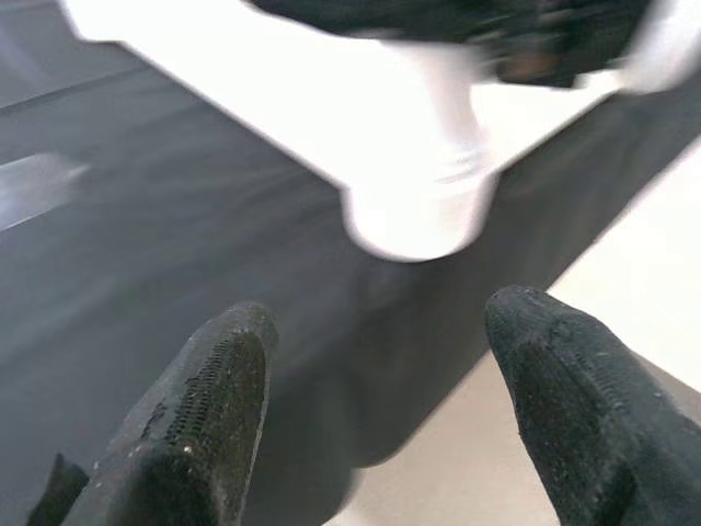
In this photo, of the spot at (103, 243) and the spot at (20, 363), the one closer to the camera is the spot at (20, 363).
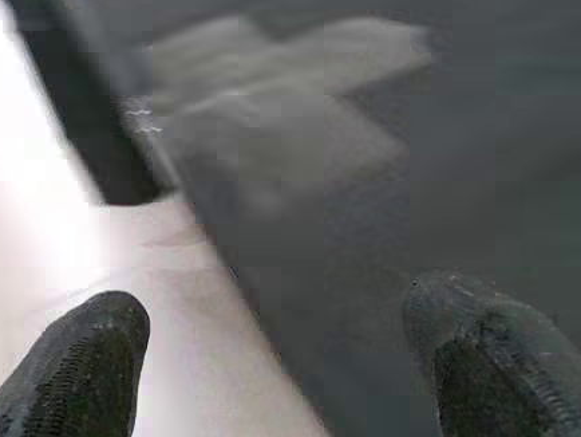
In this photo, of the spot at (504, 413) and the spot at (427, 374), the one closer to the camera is the spot at (504, 413).
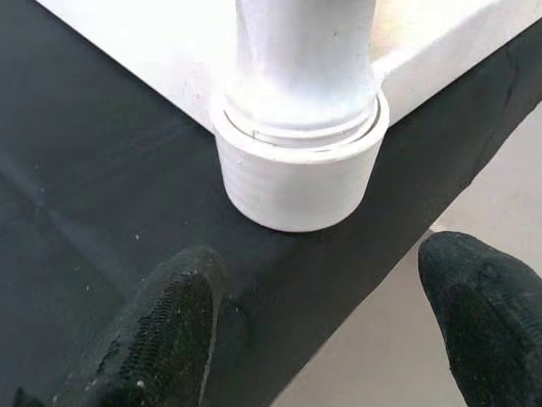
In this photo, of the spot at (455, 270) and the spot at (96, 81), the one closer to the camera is the spot at (455, 270).
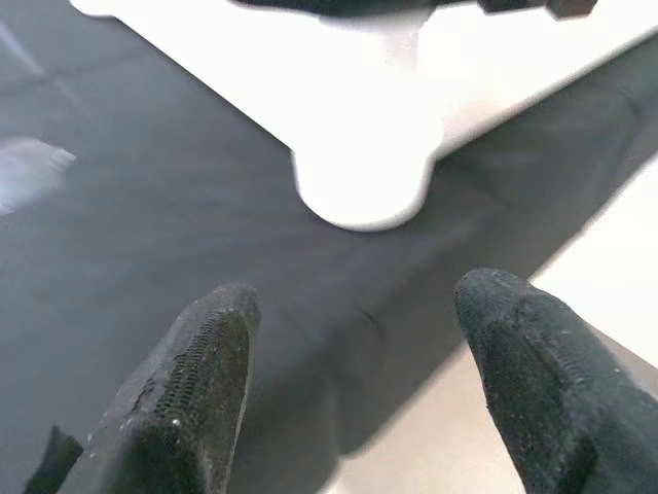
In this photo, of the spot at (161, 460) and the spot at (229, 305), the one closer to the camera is the spot at (161, 460).
